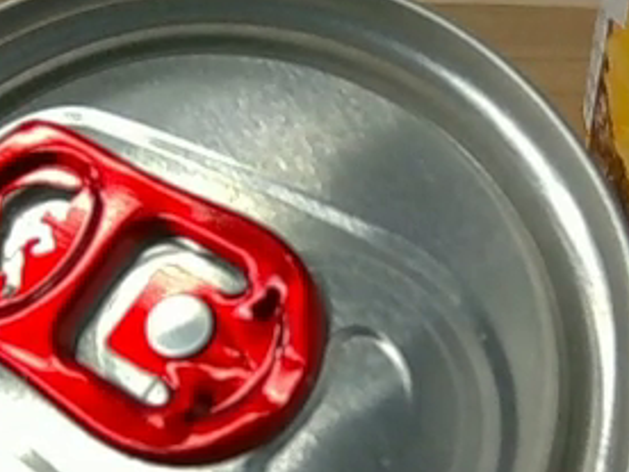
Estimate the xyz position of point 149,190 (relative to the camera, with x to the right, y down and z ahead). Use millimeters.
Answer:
(-15, -4, 84)

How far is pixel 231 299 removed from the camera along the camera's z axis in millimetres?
78

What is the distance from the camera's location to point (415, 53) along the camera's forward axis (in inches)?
3.57

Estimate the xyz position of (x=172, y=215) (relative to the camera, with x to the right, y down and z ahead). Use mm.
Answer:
(-13, -2, 82)

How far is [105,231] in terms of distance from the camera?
82 millimetres

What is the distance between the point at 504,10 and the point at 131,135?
7.24 inches

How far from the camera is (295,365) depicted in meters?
0.074

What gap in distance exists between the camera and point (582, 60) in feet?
0.837

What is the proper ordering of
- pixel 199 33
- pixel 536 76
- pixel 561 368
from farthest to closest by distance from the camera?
1. pixel 536 76
2. pixel 199 33
3. pixel 561 368

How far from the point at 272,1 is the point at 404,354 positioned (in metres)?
0.040

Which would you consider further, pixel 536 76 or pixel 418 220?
pixel 536 76

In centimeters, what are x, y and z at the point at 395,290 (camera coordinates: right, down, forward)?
(0.7, 0.5, 8.0)

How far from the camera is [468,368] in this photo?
7.7 centimetres

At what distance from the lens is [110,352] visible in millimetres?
77

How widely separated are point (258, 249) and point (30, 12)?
0.038m

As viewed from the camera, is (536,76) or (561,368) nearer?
(561,368)

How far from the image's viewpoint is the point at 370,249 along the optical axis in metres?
0.083

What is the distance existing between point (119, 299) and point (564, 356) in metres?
0.039

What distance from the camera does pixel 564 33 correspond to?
0.252 m

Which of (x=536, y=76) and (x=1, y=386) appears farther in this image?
(x=536, y=76)

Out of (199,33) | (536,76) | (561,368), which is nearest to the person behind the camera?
(561,368)
